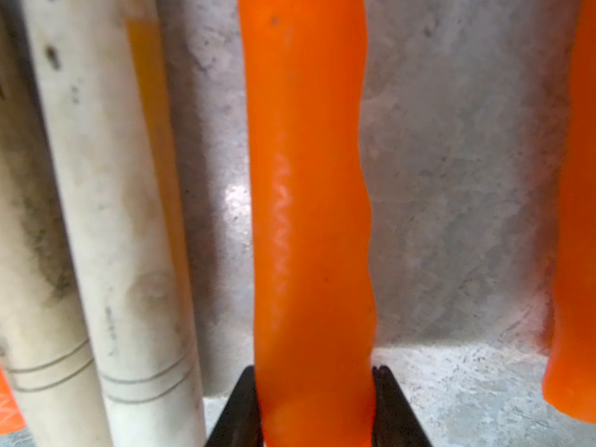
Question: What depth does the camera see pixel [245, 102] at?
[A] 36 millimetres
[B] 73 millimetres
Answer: [B]

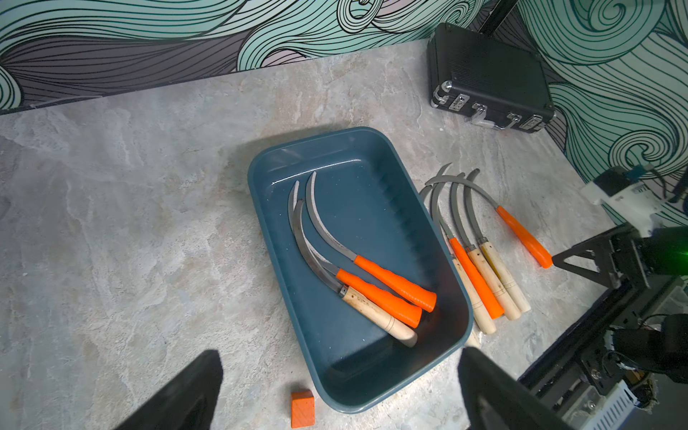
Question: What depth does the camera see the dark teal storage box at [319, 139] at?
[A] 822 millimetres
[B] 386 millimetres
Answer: [B]

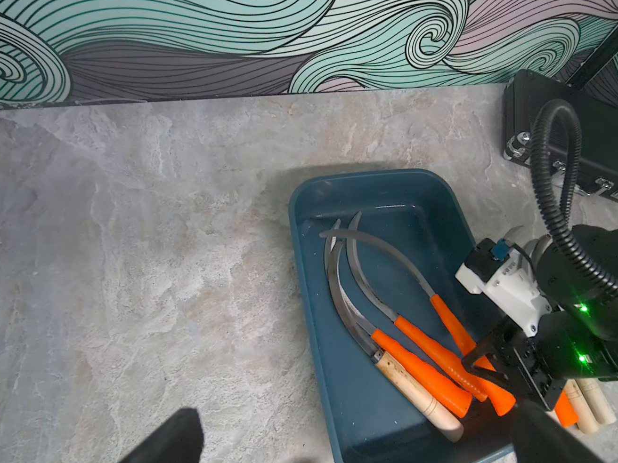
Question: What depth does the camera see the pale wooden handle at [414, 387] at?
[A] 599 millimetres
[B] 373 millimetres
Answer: [B]

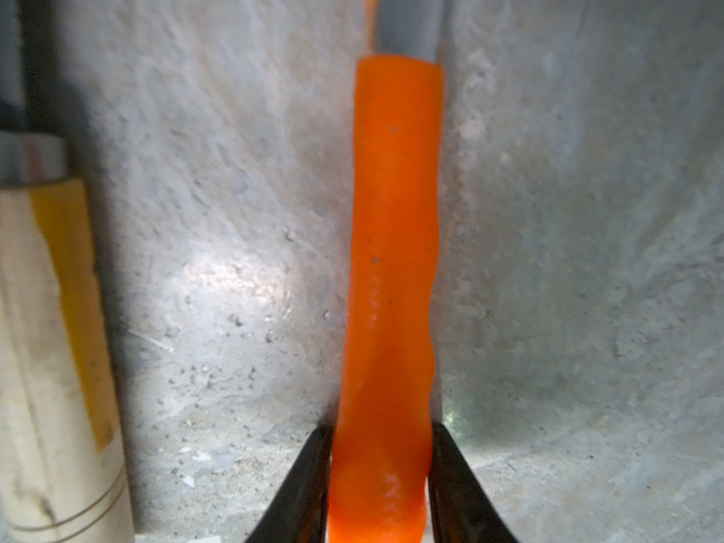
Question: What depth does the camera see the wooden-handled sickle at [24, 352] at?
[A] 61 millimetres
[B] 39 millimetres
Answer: [A]

